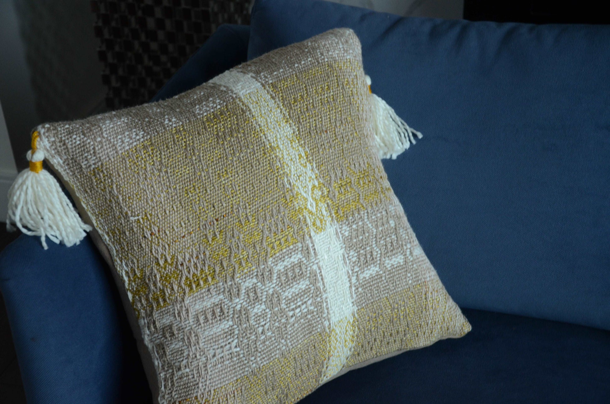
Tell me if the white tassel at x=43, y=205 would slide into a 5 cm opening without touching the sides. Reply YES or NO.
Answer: NO
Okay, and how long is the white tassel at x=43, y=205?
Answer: 11.5 cm
